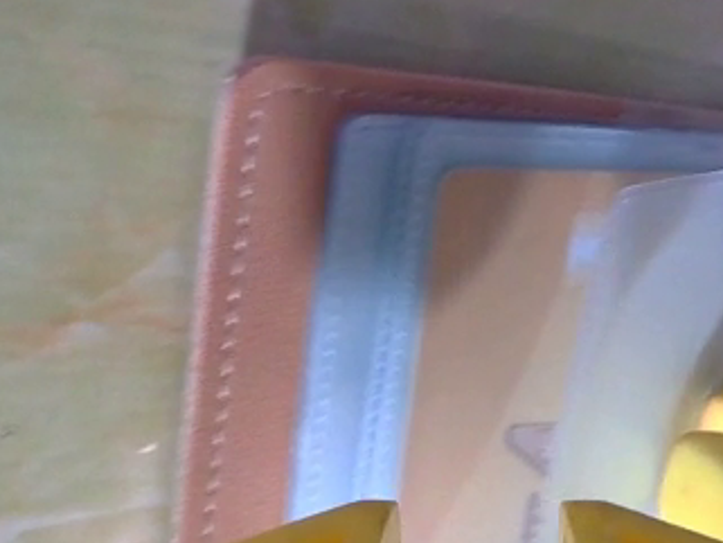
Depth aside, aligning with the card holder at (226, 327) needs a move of 2.9 cm left and 1.2 cm up.
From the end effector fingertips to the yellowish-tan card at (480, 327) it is 2.3 cm.
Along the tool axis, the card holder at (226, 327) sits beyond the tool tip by 1.2 cm.
